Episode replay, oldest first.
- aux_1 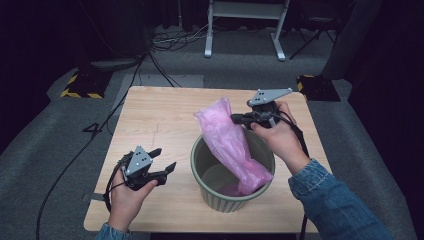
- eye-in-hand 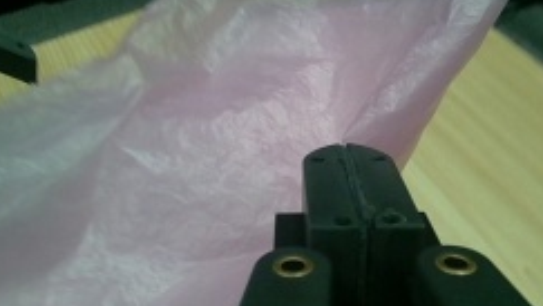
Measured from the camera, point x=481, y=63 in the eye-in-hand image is four hundred sixty-two millimetres away.
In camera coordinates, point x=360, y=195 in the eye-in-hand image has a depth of eighty-nine millimetres.
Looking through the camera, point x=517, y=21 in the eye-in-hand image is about one thousand five hundred seven millimetres away.
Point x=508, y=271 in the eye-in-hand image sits three hundred thirty-three millimetres from the camera.
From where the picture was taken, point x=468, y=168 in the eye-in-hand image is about three hundred eighty-seven millimetres away.
